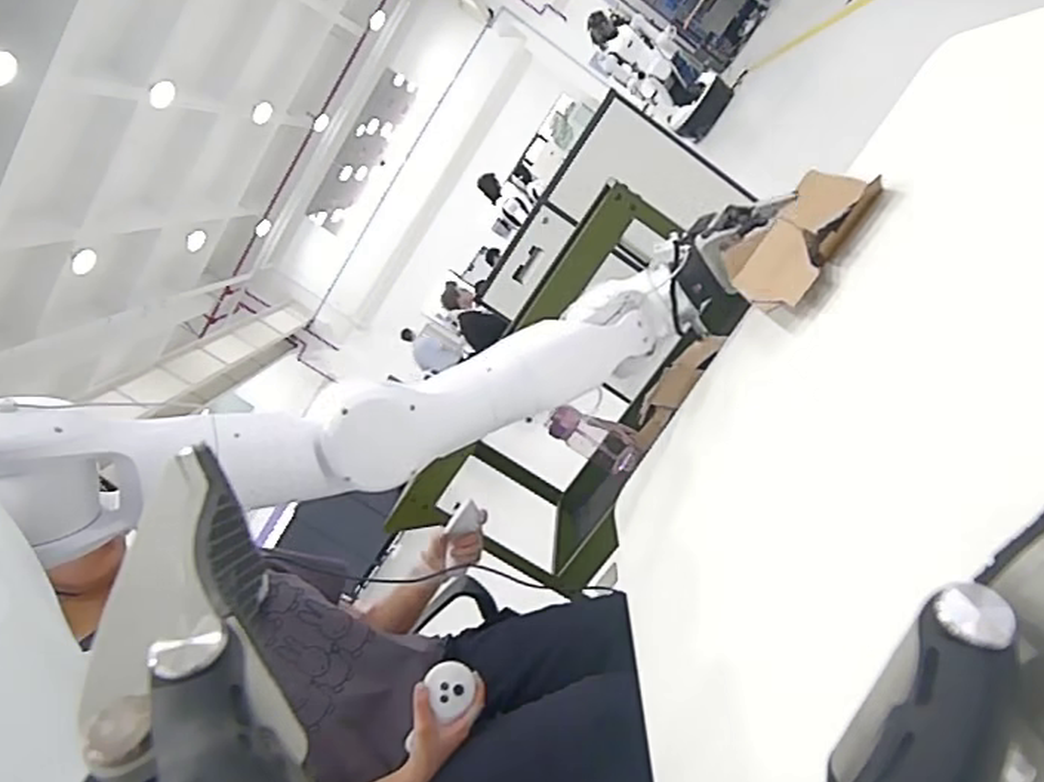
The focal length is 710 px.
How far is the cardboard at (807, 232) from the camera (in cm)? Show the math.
True size ≈ 14.5 cm
Opposite edges: (744, 296), (860, 180)
Size in the image = √((860 - 744)² + (296 - 180)²) = 164 px
Distance from the camera = focal length × true size / size in the image = 710 × 14.5 / 164 = 62.8 cm
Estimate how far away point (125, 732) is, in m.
0.07
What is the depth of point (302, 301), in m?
6.65
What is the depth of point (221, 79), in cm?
548.0
